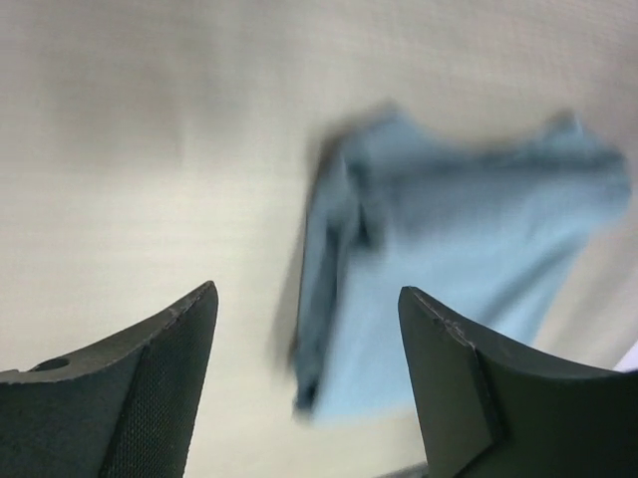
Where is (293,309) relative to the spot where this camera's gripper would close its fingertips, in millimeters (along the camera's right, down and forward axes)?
(-16, 32, 140)

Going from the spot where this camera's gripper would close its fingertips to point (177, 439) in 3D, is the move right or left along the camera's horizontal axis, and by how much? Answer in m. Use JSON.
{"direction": "left", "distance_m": 0.034}

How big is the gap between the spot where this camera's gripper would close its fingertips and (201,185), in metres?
0.100

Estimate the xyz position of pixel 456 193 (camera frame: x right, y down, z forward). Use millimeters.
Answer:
(84, -29, 241)

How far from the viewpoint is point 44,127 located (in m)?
0.170

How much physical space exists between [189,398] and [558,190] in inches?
10.77

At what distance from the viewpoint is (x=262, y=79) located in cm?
19.4

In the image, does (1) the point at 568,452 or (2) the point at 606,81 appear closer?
(1) the point at 568,452

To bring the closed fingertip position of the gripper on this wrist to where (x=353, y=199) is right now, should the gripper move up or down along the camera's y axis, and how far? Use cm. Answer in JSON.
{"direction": "up", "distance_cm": 4.3}

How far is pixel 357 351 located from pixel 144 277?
0.455ft

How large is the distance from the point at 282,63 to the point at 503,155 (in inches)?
7.00

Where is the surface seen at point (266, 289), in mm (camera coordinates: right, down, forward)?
(-37, 33, 269)

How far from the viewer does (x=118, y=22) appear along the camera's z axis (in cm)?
16.1

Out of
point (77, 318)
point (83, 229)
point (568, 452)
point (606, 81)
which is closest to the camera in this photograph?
point (568, 452)

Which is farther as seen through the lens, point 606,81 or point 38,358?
point 606,81

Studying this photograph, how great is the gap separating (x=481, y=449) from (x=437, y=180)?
189 millimetres

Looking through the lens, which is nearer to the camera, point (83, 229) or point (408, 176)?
point (83, 229)

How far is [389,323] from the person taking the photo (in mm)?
253

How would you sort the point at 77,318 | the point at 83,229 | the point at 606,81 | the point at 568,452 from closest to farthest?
the point at 568,452
the point at 83,229
the point at 77,318
the point at 606,81

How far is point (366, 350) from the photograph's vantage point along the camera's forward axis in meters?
0.256

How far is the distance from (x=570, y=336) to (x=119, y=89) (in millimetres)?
579

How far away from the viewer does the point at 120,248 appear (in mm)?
213

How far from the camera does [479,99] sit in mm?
251

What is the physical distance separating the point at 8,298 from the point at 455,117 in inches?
10.97

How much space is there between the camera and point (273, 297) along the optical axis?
27.5 cm

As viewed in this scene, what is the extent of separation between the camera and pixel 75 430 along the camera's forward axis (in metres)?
0.059

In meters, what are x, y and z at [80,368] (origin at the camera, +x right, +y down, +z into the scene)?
(-0.042, 0.023, 0.068)
